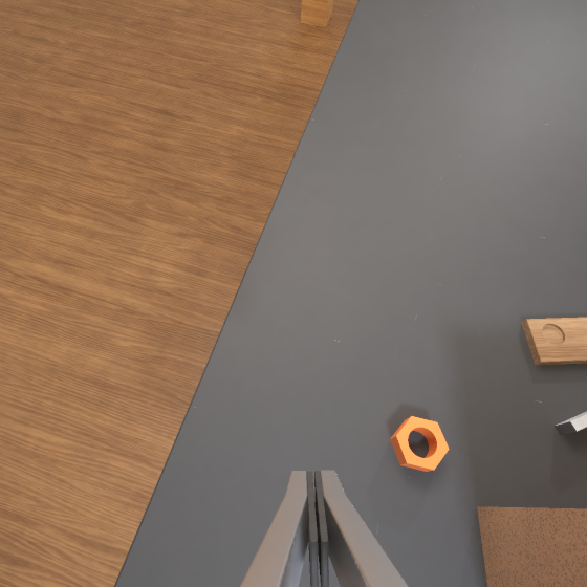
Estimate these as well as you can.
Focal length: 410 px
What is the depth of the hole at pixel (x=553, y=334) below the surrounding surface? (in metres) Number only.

0.003

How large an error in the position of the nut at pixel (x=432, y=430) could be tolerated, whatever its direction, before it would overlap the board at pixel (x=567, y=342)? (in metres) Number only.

0.127

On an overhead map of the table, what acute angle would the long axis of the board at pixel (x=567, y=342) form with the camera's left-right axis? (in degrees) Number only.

3

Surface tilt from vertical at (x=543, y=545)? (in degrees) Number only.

0

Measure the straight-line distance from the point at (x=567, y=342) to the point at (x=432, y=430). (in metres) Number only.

0.173

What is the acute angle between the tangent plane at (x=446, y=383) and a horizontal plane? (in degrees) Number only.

0

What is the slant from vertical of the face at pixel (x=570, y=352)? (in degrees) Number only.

90

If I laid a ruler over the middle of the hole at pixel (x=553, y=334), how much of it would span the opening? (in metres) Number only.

0.022

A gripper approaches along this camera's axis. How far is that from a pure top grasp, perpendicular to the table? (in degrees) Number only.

27

